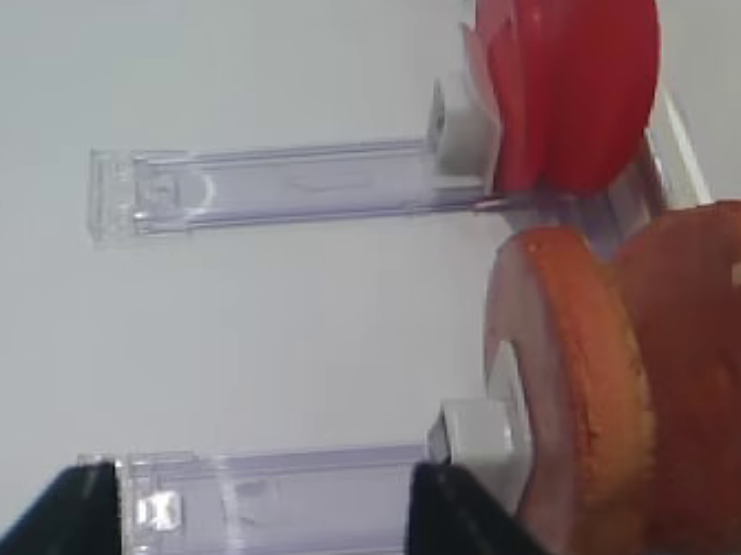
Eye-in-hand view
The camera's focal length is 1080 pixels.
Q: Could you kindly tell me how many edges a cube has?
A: Twelve edges
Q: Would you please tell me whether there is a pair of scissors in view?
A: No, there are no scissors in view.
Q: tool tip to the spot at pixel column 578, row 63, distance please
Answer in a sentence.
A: Distance is 10.0 inches.
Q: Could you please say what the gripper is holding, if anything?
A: Nothing, as far as can be seen
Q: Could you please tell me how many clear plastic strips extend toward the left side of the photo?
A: Two strips
